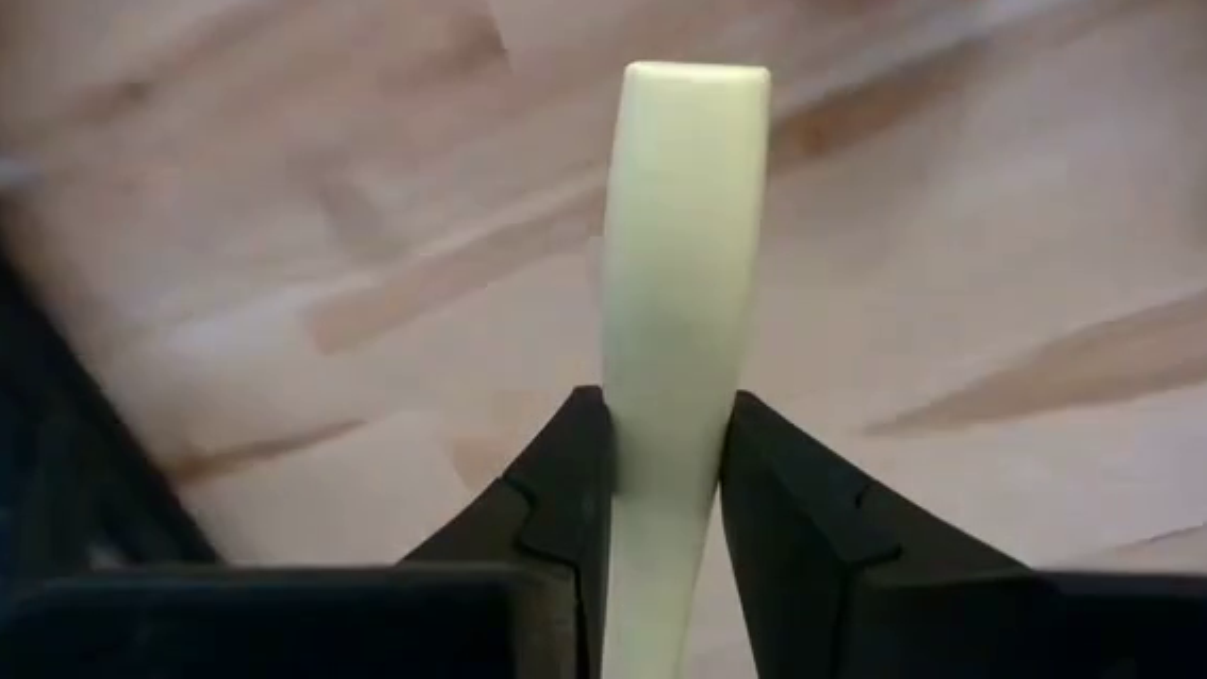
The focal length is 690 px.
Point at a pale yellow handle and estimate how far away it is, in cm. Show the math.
Pixel: (686, 252)
Opposite edges: (604, 365), (737, 377)
Apparent span = sqrt((737 - 604)**2 + (377 - 365)**2) = 134 px
Actual span ~ 1.8 cm
Distance from the camera = focal length * actual span / apparent span = 690 * 1.8 / 134 = 9.3 cm
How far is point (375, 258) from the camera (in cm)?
22.2
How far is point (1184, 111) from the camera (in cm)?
18.7
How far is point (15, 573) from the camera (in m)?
0.211
